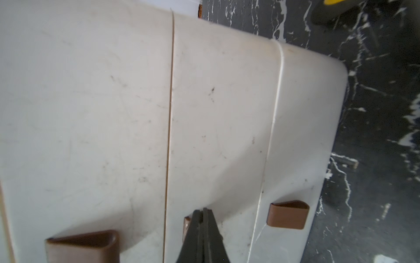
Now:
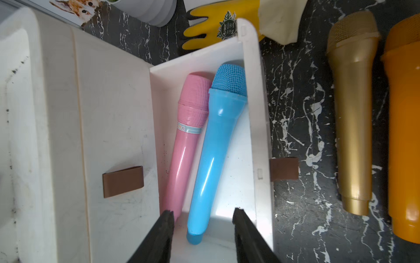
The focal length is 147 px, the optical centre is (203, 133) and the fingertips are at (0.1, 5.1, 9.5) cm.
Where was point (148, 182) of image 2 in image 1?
[141, 253]
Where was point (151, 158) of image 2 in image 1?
[152, 217]
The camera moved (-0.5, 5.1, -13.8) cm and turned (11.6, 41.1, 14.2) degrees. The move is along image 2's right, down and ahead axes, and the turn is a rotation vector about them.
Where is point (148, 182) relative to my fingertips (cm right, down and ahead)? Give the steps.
Match in image 1: (141, 253)
Lens distortion: small
Without the rotation = (141, 253) rotated by (-11.6, -41.1, -14.2) degrees = (-68, 569)
Parallax in y = 569 - 182 = 387 px
Pixels from centre = 569 - 133 = 436 px
Depth = (focal length × move down - pixels from centre × move ahead) / parallax = (147 × 5.1 - 436 × (-13.8)) / 387 = (749.7 - (-6016.8)) / 387 = 6766.5 / 387 = 17.5 cm
Right of the camera ≈ -6.6 cm
Down from the camera ≈ 5.4 cm
From the fingertips = (right, down, depth) - fingertips = (-6.6, 5.4, 17.5) - (0.1, 5.1, 9.5) = (-6.7, 0.3, 8.0) cm
Between the fingers? no
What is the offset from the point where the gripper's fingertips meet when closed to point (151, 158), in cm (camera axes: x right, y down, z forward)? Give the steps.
Match in image 1: (152, 217)
Lens distortion: small
Without the rotation = (152, 217) rotated by (-11.6, -41.1, -14.2) degrees = (-29, 416)
Parallax in y = 416 - 158 = 258 px
Pixels from centre = 416 - 133 = 283 px
Depth = (focal length × move down - pixels from centre × move ahead) / parallax = (147 × 5.1 - 283 × (-13.8)) / 258 = (749.7 - (-3905.4)) / 258 = 4655.1 / 258 = 18.0 cm
Right of the camera ≈ -6.4 cm
Down from the camera ≈ 2.9 cm
From the fingertips = (right, down, depth) - fingertips = (-6.4, 2.9, 18.0) - (0.1, 5.1, 9.5) = (-6.5, -2.2, 8.5) cm
Between the fingers? no
